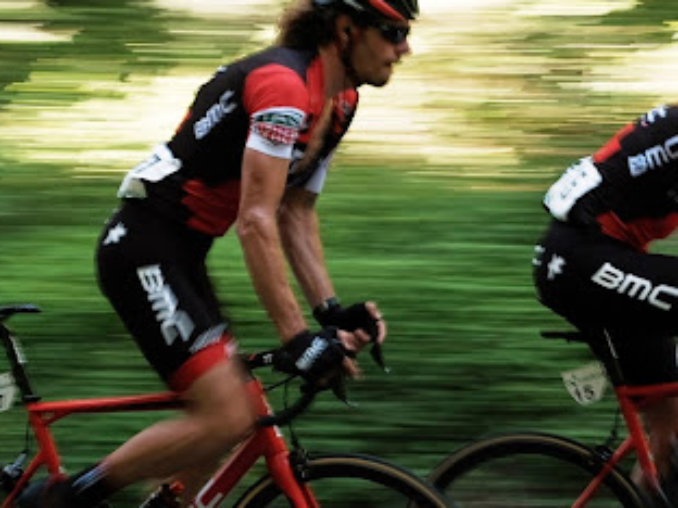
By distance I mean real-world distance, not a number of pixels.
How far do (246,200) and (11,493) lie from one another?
42.6 inches

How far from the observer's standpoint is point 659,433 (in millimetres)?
5027

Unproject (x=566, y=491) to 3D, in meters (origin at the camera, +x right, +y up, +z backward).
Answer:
(0.64, -0.68, -4.98)

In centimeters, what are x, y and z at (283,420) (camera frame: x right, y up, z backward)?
(-14, -43, -449)

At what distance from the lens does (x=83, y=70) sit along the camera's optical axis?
9.25 m

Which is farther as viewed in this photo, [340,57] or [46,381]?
[46,381]

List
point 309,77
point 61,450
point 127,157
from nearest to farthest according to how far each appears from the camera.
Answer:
point 309,77 < point 61,450 < point 127,157

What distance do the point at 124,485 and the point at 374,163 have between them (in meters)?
4.22

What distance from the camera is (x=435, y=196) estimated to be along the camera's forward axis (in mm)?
8182

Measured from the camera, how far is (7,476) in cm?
470

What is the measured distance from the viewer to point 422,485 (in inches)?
176

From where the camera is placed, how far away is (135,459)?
14.9ft

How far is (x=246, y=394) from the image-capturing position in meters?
4.54

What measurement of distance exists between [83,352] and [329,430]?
1124mm

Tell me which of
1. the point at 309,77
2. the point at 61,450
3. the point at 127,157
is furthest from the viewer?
the point at 127,157

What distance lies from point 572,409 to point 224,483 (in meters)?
2.78

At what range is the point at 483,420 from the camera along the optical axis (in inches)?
281

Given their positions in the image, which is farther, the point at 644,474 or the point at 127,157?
the point at 127,157

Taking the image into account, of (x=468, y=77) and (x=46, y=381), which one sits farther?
(x=468, y=77)

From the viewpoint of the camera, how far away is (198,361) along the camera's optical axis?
4502 mm

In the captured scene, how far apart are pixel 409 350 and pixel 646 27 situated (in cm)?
283

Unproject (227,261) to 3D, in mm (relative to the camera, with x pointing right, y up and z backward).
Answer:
(-498, -34, -7716)

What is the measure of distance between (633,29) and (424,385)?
2909 millimetres
